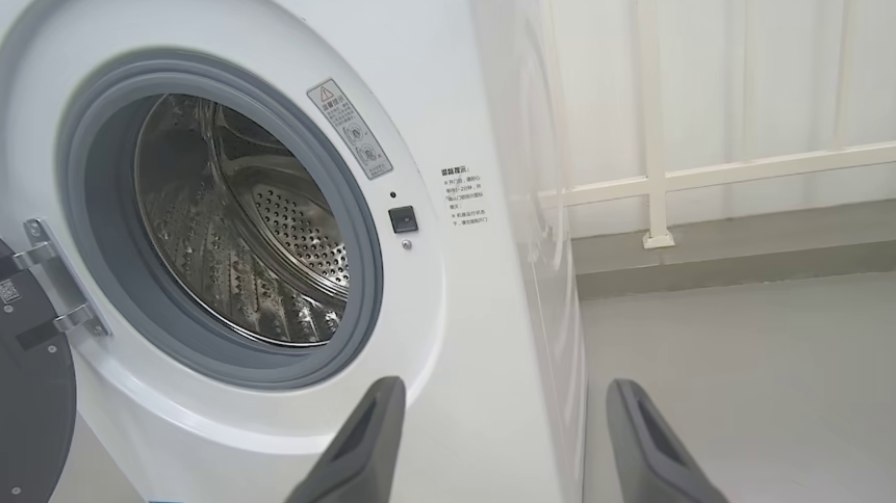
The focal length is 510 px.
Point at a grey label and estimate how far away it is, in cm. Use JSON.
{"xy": [327, 96], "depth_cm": 38.2}
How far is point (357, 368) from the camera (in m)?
0.51
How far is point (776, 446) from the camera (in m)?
0.70
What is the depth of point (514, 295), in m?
0.41
